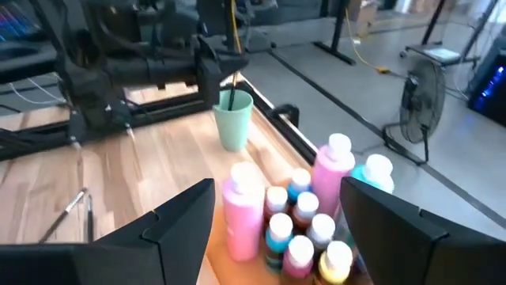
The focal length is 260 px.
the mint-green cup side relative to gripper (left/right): Left
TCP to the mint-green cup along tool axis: 0.373 m
